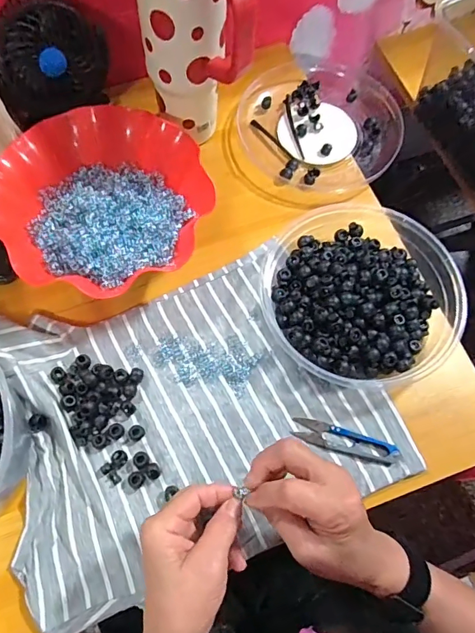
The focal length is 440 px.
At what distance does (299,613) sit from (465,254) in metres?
1.009

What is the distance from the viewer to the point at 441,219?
121.9 cm

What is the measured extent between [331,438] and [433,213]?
38.82 inches

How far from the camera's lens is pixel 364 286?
1.543 ft

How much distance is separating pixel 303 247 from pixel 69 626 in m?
0.431

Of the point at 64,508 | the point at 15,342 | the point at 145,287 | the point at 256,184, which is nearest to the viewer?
the point at 64,508

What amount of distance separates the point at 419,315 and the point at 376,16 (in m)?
0.473

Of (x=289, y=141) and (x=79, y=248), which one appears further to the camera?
(x=289, y=141)

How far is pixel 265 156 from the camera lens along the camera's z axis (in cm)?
57.0

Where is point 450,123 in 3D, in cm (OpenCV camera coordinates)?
(26.7, -24.0, 60.3)

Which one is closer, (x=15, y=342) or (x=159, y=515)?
(x=159, y=515)

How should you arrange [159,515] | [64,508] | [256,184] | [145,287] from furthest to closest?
[256,184] > [145,287] > [64,508] > [159,515]

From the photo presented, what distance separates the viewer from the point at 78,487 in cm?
39.2

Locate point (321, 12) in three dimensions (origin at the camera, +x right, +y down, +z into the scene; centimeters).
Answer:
(11.1, -40.7, 65.1)

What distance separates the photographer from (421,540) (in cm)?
92.1

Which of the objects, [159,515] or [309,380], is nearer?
[159,515]

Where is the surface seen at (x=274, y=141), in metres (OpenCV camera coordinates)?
(0.044, -0.215, 0.581)

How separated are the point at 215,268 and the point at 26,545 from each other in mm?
334

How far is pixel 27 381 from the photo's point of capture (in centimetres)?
41.9

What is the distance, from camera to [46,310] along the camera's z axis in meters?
0.471

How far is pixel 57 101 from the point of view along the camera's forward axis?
51.6 centimetres

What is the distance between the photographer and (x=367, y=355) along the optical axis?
0.440 m

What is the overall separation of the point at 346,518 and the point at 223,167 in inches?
17.01
